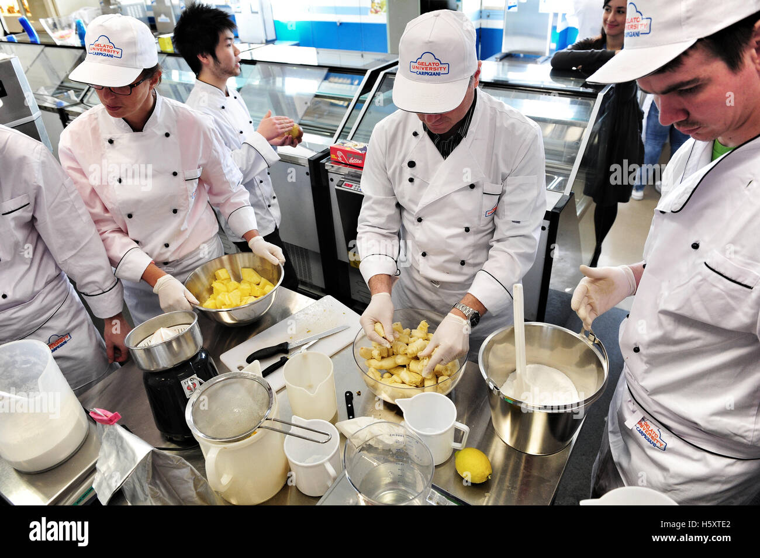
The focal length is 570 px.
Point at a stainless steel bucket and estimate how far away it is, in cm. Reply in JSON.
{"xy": [555, 355], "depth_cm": 131.2}
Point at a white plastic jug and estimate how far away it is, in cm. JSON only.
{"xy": [247, 466], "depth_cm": 105.0}
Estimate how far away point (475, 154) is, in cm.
152.0
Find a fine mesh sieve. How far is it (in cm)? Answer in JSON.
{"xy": [236, 408], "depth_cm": 105.5}
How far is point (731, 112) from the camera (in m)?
0.941
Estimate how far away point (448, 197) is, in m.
1.563
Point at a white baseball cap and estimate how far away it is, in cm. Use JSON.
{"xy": [435, 62], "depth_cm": 134.9}
